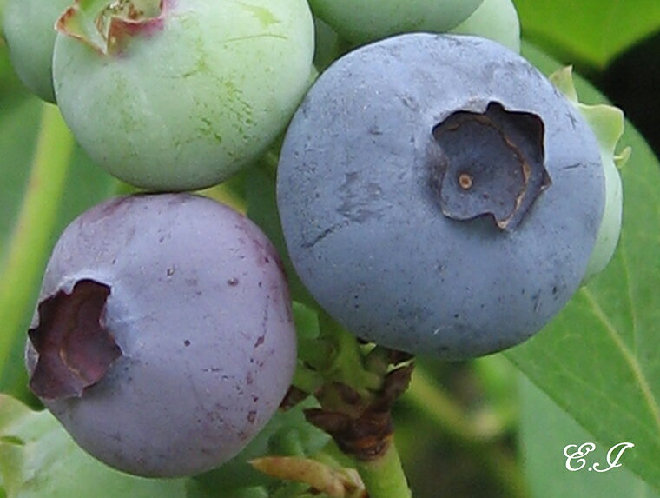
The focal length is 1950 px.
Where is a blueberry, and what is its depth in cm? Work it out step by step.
Position in the image: (438, 195)
Edge pixels: (316, 83), (561, 305)
Apparent size = √((561 − 316)² + (305 − 83)²) = 331 px
Real size ≈ 1.6 cm
Depth = focal length × real size ÷ apparent size = 1950 × 1.6 ÷ 331 = 9.4 cm
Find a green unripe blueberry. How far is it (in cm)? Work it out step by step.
Position in the image: (610, 161)
Edge pixels: (570, 67), (606, 265)
Apparent size = √((606 − 570)² + (265 − 67)²) = 201 px
Real size ≈ 1.1 cm
Depth = focal length × real size ÷ apparent size = 1950 × 1.1 ÷ 201 = 10.7 cm
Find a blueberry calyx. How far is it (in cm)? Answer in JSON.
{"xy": [491, 164], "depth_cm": 9.2}
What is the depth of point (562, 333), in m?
0.140
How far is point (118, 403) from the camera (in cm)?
9.4
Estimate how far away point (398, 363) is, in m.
0.106
